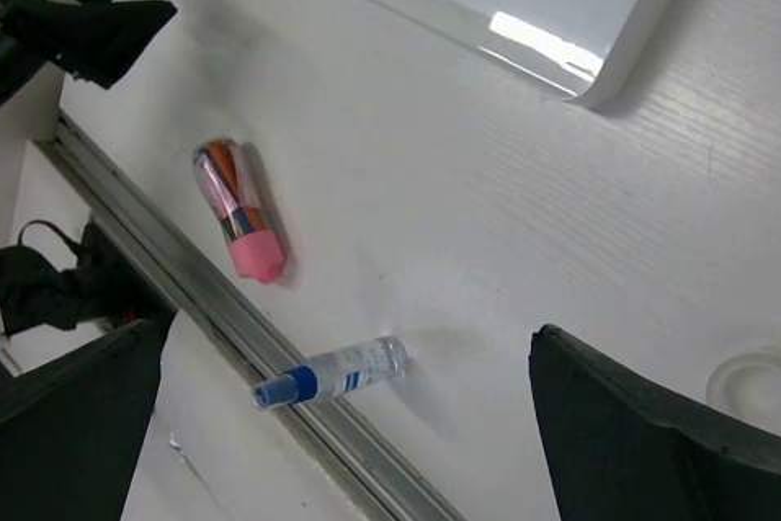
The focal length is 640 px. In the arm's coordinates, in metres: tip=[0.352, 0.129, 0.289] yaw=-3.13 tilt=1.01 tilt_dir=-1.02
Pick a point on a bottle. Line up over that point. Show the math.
Bottle: pixel (339, 373)
Spot straight below the gripper: (670, 269)
Offset right in the picture ≈ -0.190 m
Offset up in the picture ≈ -0.077 m
Picture right, in the arm's axes = (cos(yaw), sin(yaw)) = (cos(-3.13), sin(-3.13)) = (-1.000, -0.012)
Picture up, in the arm's axes = (-sin(yaw), cos(yaw)) = (0.012, -1.000)
Move = offset right × picture right + offset up × picture up = -0.190 × (-1.000, -0.012) + (-0.077) × (0.012, -1.000) = (0.189, 0.079) m
New position = tip + move = (0.352, 0.129) + (0.189, 0.079) = (0.541, 0.208) m
Distance to move = √(0.189² + 0.079²) = 0.205 m
Lined up before moving (within 0.02 m)? 0.205 ≥ 0.02, so no
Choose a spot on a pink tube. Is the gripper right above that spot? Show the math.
Pink tube: pixel (240, 206)
Spot straight below the gripper: (670, 269)
Offset right in the picture ≈ -0.336 m
Offset up in the picture ≈ 0.037 m
Picture right, in the arm's axes = (cos(yaw), sin(yaw)) = (cos(-3.13), sin(-3.13)) = (-1.000, -0.012)
Picture up, in the arm's axes = (-sin(yaw), cos(yaw)) = (0.012, -1.000)
Move = offset right × picture right + offset up × picture up = -0.336 × (-1.000, -0.012) + 0.037 × (0.012, -1.000) = (0.336, -0.033) m
New position = tip + move = (0.352, 0.129) + (0.336, -0.033) = (0.688, 0.096) m
Distance to move = √(0.336² + (-0.033)²) = 0.338 m
Lined up (within 0.02 m)? 0.338 ≥ 0.02, so no
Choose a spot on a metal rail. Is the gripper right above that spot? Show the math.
Metal rail: pixel (370, 440)
Spot straight below the gripper: (670, 269)
Offset right in the picture ≈ -0.228 m
Offset up in the picture ≈ -0.151 m
Picture right, in the arm's axes = (cos(yaw), sin(yaw)) = (cos(-3.13), sin(-3.13)) = (-1.000, -0.012)
Picture up, in the arm's axes = (-sin(yaw), cos(yaw)) = (0.012, -1.000)
Move = offset right × picture right + offset up × picture up = -0.228 × (-1.000, -0.012) + (-0.151) × (0.012, -1.000) = (0.226, 0.154) m
New position = tip + move = (0.352, 0.129) + (0.226, 0.154) = (0.578, 0.283) m
Distance to move = √(0.226² + 0.154²) = 0.273 m
Lined up (within 0.02 m)? 0.273 ≥ 0.02, so no
